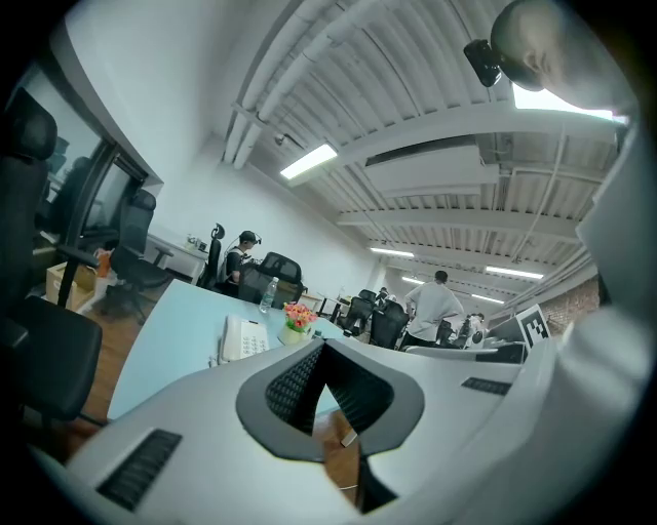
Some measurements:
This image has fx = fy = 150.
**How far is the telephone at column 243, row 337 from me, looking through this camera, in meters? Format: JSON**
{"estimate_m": 0.450}

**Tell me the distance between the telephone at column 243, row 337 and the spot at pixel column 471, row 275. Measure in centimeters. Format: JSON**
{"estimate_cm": 597.4}

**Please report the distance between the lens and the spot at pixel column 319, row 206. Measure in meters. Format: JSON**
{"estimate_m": 4.075}

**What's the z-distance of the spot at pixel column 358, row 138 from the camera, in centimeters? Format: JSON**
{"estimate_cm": 188.6}

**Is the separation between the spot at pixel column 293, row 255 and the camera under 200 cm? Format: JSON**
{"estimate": false}

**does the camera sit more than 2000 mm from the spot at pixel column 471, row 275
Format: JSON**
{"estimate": true}

